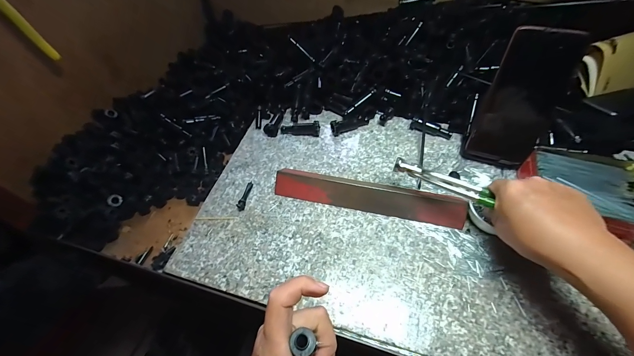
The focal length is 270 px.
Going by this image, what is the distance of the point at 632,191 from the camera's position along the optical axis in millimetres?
350

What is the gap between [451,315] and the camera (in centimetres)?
30.4

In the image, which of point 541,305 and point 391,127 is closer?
point 541,305

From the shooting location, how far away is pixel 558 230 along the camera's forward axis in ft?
0.789

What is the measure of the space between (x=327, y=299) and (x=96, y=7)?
59.2 cm

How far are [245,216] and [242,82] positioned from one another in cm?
26.0

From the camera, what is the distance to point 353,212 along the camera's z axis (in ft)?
1.266

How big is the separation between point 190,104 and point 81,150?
0.611 ft

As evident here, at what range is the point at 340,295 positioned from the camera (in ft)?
1.059

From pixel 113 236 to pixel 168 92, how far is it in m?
0.281

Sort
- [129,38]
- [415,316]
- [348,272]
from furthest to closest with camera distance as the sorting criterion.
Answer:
[129,38]
[348,272]
[415,316]

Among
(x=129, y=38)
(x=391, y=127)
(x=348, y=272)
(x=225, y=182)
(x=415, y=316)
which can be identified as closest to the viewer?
(x=415, y=316)

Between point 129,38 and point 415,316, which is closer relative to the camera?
point 415,316

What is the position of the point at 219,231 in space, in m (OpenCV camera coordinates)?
(-0.136, 0.075, 0.383)

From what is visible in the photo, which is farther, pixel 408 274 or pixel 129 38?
pixel 129 38

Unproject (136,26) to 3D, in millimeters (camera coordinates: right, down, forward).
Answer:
(-357, -300, 544)

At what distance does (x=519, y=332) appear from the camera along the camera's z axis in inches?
11.48

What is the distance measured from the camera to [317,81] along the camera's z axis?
49.3cm

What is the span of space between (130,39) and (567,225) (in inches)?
28.68

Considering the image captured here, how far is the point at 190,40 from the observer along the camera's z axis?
69.4cm

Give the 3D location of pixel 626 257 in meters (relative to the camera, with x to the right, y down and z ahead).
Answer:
(0.243, 0.062, 0.216)

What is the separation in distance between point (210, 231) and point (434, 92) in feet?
1.378

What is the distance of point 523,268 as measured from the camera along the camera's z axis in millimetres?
330
